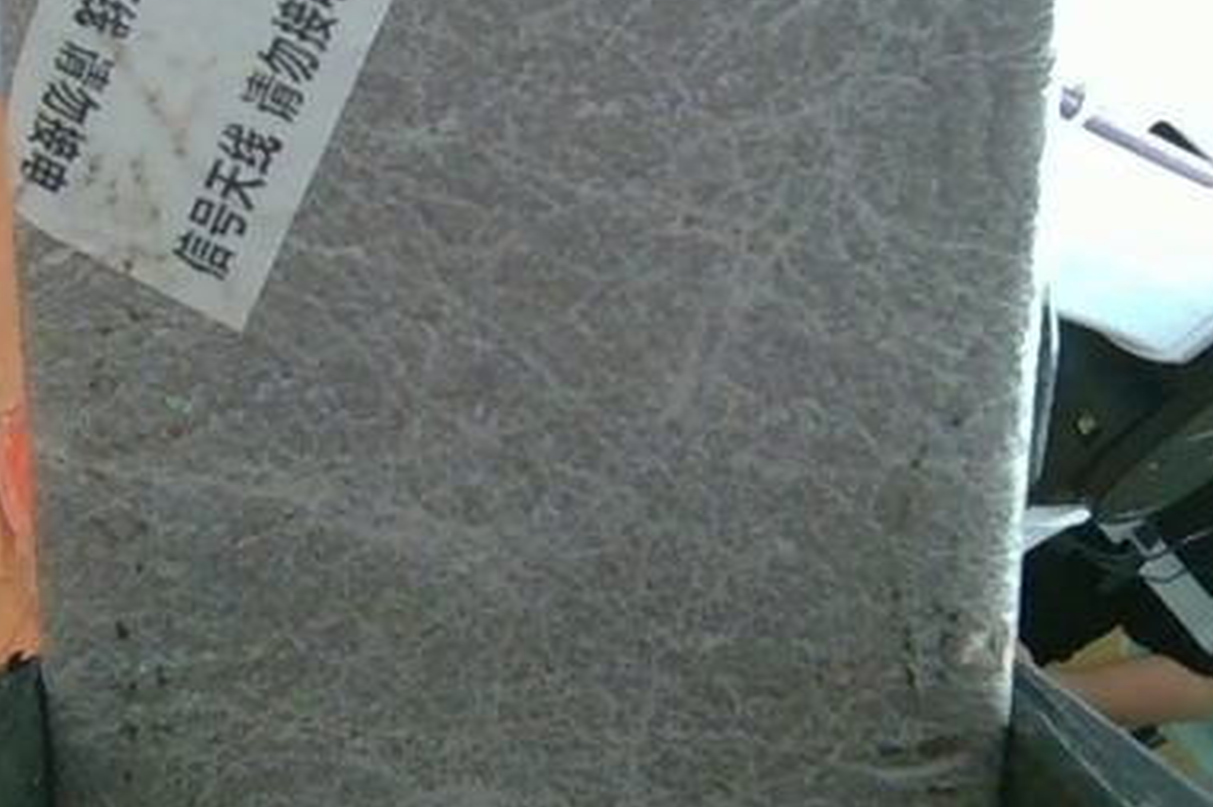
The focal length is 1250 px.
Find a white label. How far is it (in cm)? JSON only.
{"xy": [212, 11], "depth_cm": 7.2}
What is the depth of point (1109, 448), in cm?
44.5
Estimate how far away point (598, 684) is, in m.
0.076
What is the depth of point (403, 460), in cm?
7.5
